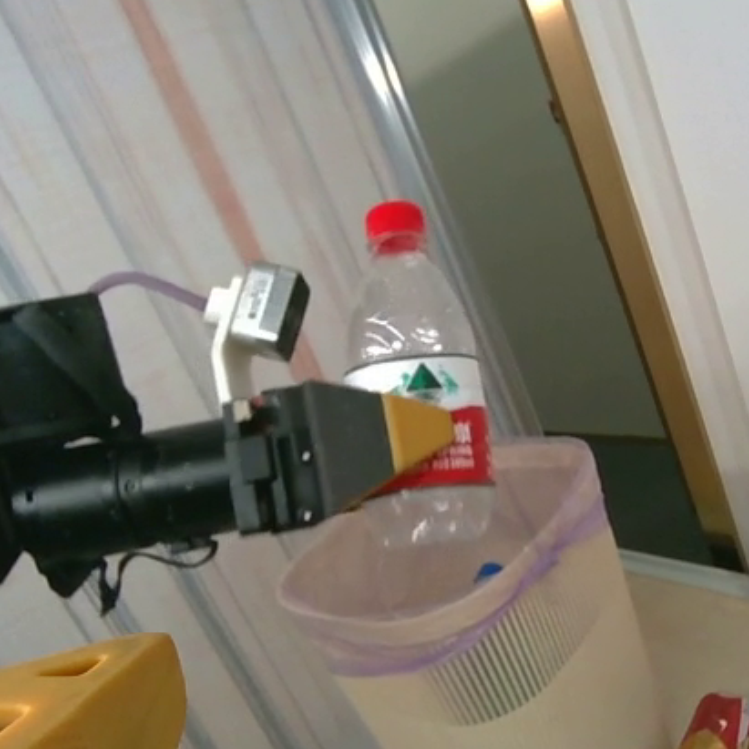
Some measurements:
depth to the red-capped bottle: 36 centimeters
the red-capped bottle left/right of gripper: left
